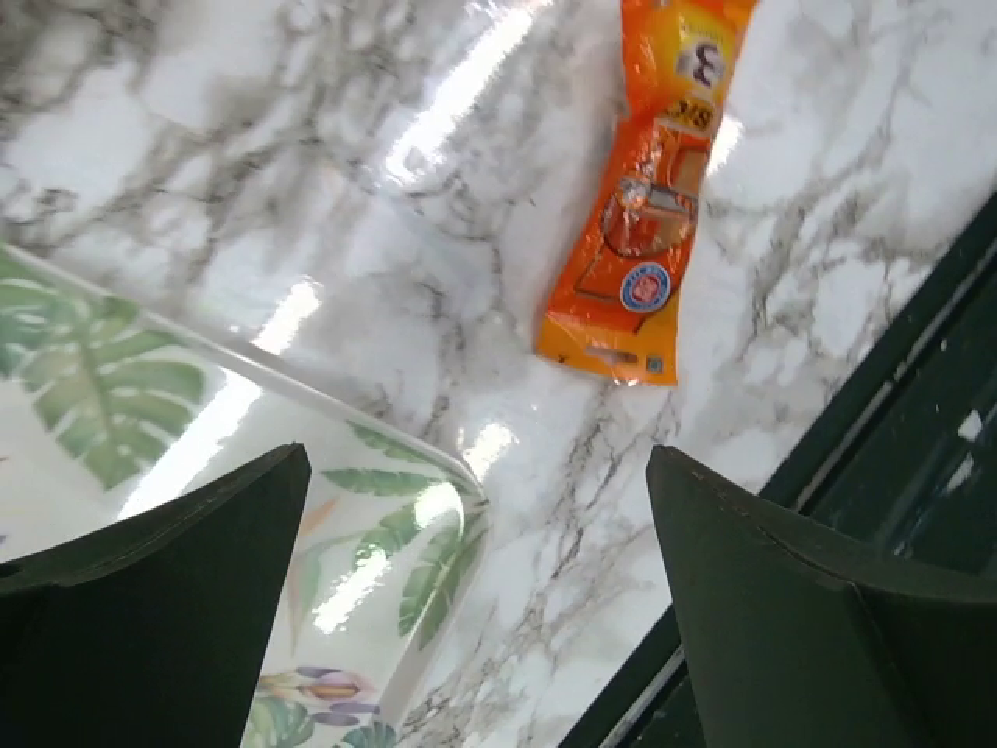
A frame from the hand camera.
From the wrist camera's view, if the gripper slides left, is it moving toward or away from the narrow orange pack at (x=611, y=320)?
Away from

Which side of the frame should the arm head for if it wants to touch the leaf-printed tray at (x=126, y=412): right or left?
Left

